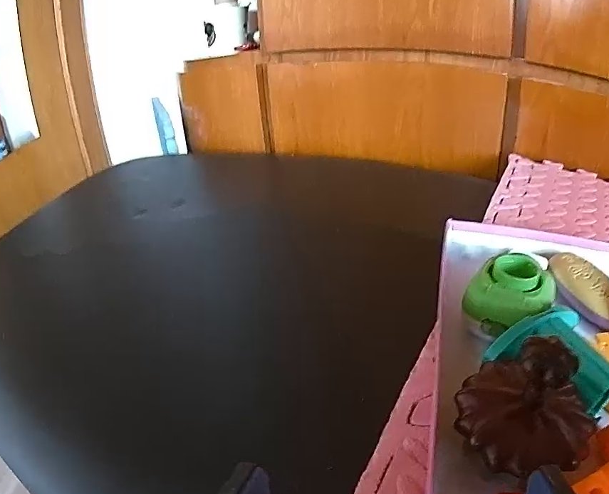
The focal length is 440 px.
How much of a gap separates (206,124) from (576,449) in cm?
82.0

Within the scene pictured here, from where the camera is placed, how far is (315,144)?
708 millimetres

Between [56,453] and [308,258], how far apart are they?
0.887 ft

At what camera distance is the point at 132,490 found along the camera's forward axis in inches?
8.53

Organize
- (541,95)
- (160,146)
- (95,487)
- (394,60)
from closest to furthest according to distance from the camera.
(95,487)
(541,95)
(394,60)
(160,146)

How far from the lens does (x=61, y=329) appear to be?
0.384 metres

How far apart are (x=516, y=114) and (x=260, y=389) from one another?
476mm

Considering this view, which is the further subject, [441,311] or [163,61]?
[163,61]

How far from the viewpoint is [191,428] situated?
25.0 centimetres

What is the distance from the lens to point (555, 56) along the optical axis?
0.454 m

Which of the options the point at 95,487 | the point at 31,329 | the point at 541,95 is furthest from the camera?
the point at 541,95

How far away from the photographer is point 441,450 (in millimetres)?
180

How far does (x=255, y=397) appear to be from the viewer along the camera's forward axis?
0.262m

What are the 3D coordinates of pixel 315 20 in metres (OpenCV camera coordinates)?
(-0.002, -0.346, 0.604)

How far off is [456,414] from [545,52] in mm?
483

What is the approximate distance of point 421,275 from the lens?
0.352 m

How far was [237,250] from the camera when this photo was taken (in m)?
0.440

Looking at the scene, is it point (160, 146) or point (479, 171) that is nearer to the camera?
point (479, 171)

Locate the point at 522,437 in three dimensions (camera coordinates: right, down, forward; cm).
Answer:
(8.5, 7.3, 14.5)

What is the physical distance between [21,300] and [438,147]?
58.6 centimetres

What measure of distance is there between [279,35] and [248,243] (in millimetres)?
385

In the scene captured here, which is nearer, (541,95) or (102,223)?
(541,95)

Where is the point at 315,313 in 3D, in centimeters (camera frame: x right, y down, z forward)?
(0.8, 5.0, 32.7)
